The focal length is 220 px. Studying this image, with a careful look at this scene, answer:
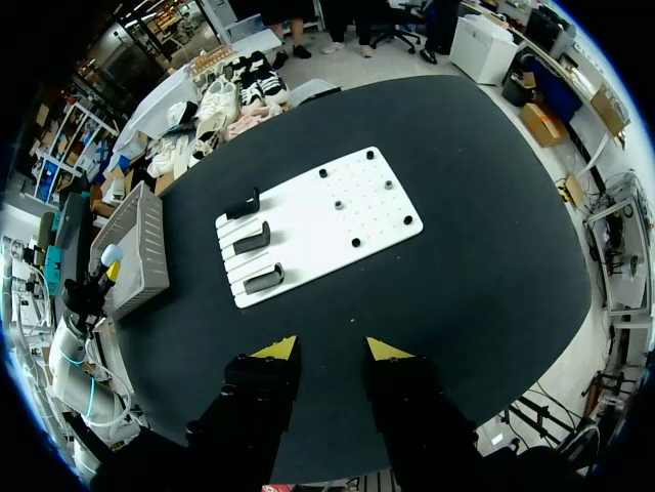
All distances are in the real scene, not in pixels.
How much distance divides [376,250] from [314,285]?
0.098 meters

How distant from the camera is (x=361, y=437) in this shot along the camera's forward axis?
25.0 cm

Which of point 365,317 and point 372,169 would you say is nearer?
point 365,317

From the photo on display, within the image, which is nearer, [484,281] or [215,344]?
[484,281]

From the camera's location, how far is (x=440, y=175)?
0.302m

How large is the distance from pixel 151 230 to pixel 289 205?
303 mm

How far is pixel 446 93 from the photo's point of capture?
1.090 feet

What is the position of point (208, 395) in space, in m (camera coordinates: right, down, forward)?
(-0.229, 0.255, 0.291)

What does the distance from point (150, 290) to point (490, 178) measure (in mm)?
655

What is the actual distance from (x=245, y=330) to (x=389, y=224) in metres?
0.267

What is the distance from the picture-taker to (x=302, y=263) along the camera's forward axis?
29.9cm

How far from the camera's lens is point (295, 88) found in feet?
4.422

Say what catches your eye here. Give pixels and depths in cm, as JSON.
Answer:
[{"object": "board", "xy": [328, 219], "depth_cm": 30.5}]

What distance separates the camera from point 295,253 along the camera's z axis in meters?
0.303

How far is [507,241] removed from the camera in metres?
0.270

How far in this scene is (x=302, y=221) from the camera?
1.016 ft

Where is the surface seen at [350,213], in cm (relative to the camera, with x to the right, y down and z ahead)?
(2.6, -6.2, 30.2)
